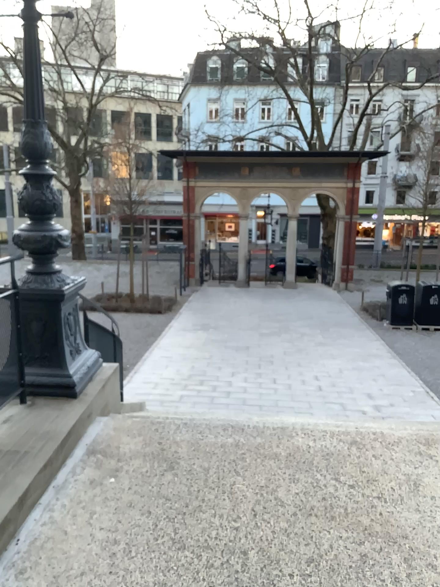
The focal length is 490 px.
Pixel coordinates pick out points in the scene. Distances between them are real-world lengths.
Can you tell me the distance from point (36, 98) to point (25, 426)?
7.02ft

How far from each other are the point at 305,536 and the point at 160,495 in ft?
2.54

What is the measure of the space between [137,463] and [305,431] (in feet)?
3.76

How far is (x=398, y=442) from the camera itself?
3199 mm

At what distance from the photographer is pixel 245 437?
3.22m

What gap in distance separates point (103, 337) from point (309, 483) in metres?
2.69

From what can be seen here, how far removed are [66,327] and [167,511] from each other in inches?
63.7

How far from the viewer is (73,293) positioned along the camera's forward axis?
3662mm

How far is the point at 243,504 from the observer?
8.33 ft

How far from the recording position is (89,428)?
10.9 feet

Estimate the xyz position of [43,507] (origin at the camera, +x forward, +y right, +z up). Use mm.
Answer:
(2490, -889, -1112)

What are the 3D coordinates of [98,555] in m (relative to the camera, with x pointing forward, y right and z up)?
(2.18, -0.53, -1.19)

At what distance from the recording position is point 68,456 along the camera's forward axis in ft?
9.59

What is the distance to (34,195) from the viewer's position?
3377mm

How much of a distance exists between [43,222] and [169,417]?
1.62 metres

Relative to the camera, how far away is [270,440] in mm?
3197

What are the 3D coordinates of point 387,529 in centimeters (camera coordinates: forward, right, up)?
(236, 81, -116)

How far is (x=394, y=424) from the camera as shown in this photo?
3477 mm
